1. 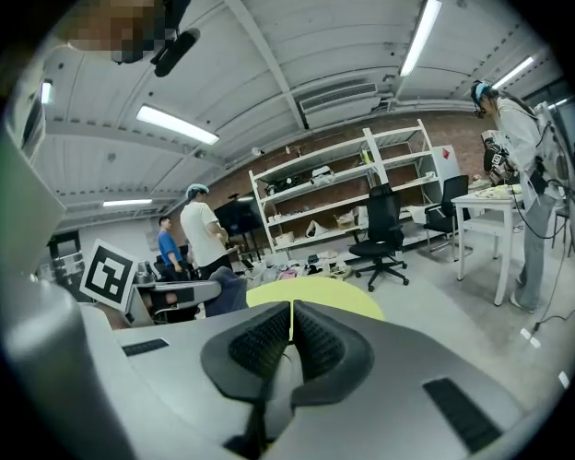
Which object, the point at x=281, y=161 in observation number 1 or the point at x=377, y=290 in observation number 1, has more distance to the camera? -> point at x=281, y=161 in observation number 1
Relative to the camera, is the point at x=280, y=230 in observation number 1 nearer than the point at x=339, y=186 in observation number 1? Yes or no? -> No.
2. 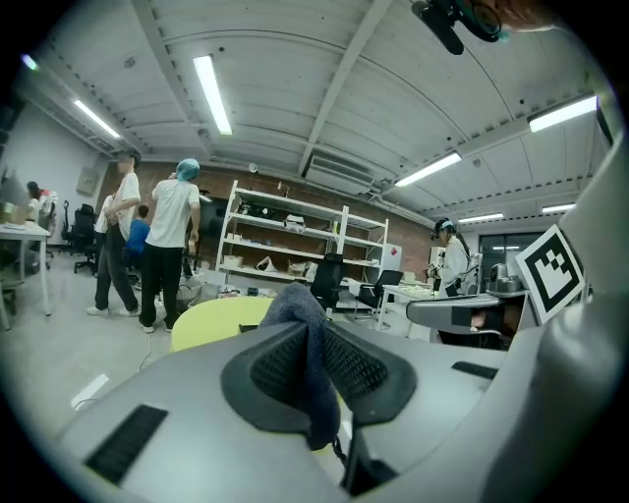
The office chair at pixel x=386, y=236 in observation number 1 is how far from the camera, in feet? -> 5.0
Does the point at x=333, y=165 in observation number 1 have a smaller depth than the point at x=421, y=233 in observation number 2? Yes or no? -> Yes.
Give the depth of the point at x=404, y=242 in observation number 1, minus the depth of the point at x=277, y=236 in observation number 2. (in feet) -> -4.1
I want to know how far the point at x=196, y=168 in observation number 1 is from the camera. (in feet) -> 10.2
